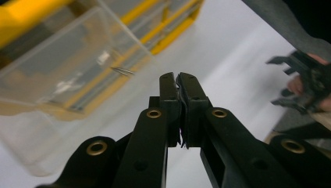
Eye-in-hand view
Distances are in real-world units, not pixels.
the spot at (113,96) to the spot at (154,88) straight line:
10.3 centimetres
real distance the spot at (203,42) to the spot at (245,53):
12.7 centimetres
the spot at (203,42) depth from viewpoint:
47.7 centimetres
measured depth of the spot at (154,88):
43.6 centimetres
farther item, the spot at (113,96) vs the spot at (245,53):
the spot at (245,53)
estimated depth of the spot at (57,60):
16.2 centimetres
